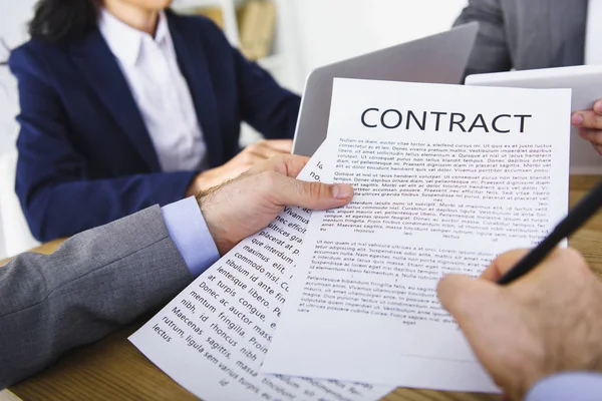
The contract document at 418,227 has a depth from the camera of 0.583 metres.
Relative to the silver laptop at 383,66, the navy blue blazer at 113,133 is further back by 0.346 metres.
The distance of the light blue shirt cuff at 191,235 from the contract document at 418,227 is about 0.221 metres.
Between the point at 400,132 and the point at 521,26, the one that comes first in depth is the point at 400,132.
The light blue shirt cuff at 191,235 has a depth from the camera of 0.642 metres.
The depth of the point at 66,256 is 0.610 metres.
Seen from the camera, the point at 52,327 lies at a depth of 0.580 metres.
